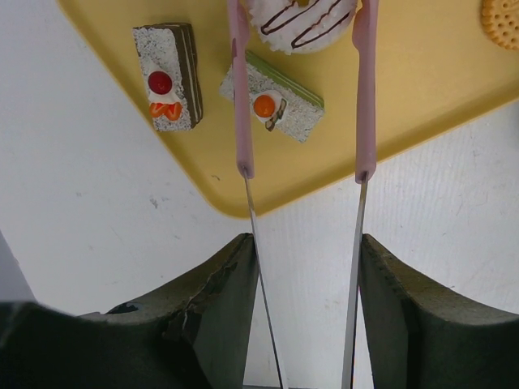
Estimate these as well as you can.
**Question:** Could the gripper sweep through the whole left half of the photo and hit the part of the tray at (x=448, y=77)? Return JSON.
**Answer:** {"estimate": "no"}

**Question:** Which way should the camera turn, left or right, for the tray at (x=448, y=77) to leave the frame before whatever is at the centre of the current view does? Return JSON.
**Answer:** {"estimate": "left"}

